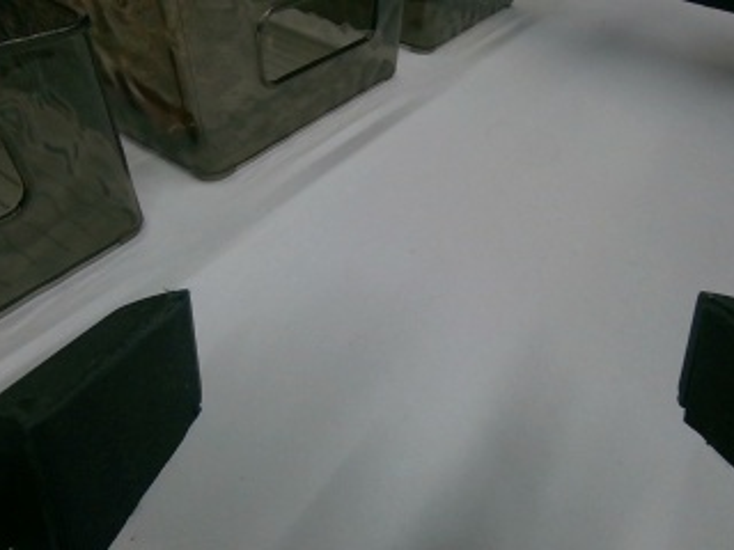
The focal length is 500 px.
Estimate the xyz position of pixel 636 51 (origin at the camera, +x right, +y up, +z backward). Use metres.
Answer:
(0.203, 0.168, -0.361)

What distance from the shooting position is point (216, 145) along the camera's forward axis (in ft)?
0.69

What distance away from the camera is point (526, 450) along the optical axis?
5.71 inches

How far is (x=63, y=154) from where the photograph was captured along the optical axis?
156 millimetres

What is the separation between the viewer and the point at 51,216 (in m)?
0.16

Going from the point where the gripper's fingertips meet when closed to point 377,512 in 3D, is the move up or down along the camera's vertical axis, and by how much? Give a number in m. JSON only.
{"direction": "down", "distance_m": 0.056}

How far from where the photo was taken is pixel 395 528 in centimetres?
12.9

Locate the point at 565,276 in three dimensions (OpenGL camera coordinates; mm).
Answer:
(80, 0, -195)

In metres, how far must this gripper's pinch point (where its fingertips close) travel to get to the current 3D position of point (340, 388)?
0.06

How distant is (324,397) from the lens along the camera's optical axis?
0.504 feet

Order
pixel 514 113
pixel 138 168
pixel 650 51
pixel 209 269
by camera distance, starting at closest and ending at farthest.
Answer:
pixel 209 269, pixel 138 168, pixel 514 113, pixel 650 51

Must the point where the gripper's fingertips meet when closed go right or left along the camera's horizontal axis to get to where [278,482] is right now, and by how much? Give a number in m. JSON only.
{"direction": "left", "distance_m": 0.040}

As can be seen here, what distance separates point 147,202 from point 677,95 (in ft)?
1.08

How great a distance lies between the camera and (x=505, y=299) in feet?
0.61

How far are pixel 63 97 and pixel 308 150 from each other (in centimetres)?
11.2

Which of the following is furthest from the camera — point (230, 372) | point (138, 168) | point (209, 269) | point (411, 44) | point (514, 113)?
point (411, 44)

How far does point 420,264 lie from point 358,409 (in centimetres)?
6.7

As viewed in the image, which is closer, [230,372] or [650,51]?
[230,372]

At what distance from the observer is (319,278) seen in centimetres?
18.7

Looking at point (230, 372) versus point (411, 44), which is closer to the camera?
point (230, 372)

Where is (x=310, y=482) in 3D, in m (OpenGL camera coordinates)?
(-0.015, -0.057, -0.136)

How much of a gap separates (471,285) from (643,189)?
0.12m

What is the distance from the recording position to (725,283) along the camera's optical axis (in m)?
0.20

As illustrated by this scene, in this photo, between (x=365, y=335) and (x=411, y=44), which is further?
(x=411, y=44)

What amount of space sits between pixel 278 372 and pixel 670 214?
19.6 centimetres

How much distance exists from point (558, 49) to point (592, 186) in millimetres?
166

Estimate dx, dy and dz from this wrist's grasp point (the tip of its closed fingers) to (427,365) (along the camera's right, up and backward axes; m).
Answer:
(0.004, -0.023, -0.052)
